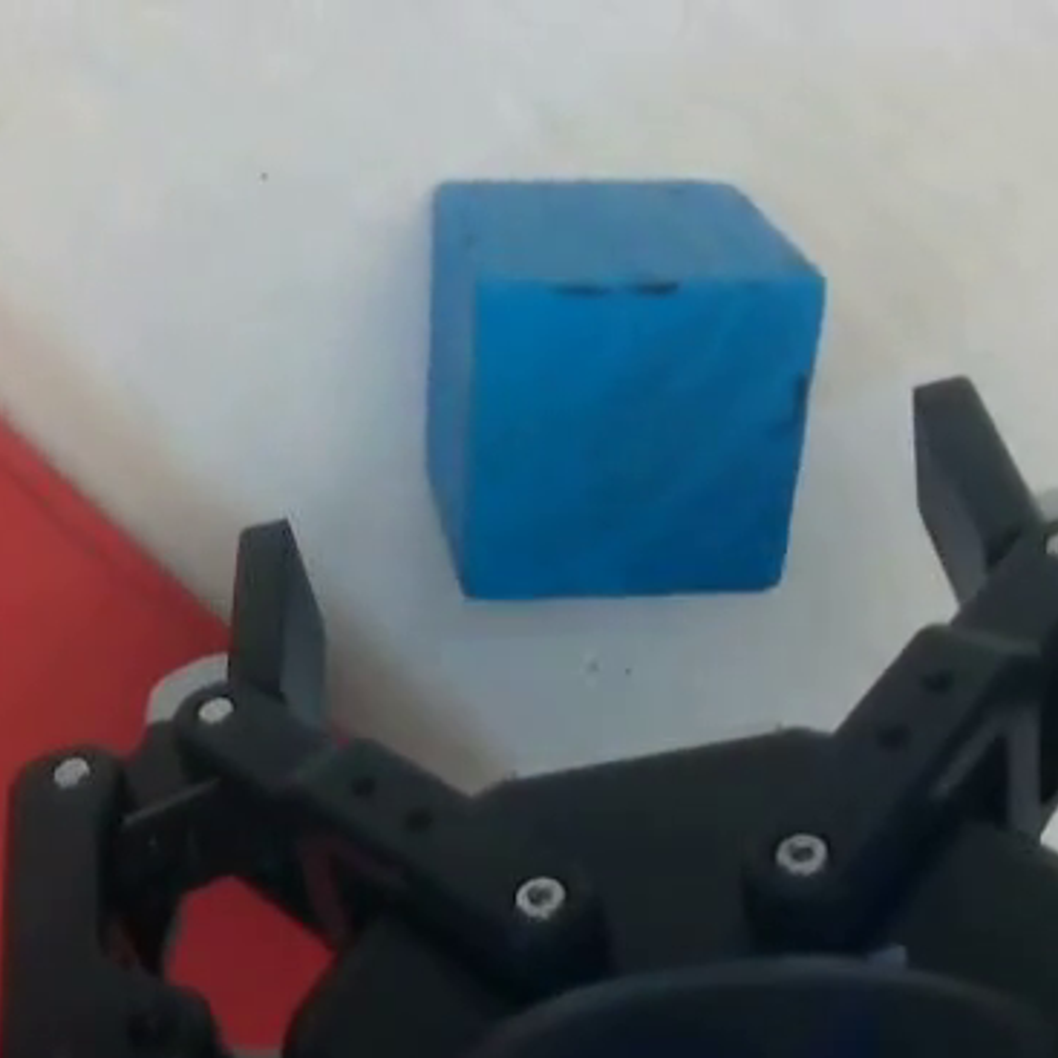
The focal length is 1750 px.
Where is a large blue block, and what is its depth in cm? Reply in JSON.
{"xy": [627, 330], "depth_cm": 24.0}
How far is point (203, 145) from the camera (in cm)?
27.4
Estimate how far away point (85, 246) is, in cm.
28.1
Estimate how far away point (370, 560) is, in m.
0.314
